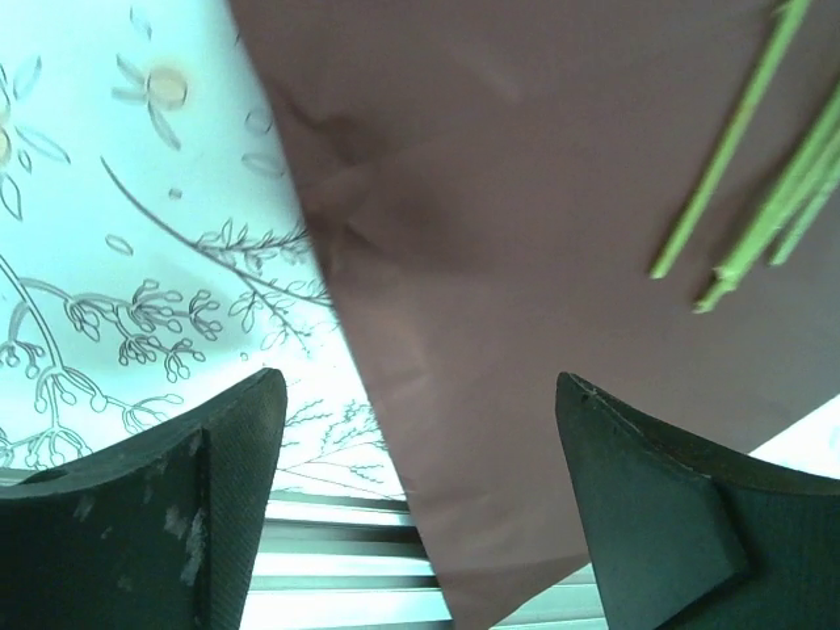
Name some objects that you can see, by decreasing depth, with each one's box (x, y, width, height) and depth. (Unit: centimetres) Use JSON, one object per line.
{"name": "green plant stem", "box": [769, 152, 71, 114], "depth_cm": 25.3}
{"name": "green plant stem", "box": [694, 83, 146, 229], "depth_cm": 23.9}
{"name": "green plant stem", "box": [650, 0, 161, 280], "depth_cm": 21.5}
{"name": "brown paper sheet", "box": [231, 0, 609, 629], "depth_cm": 17.6}

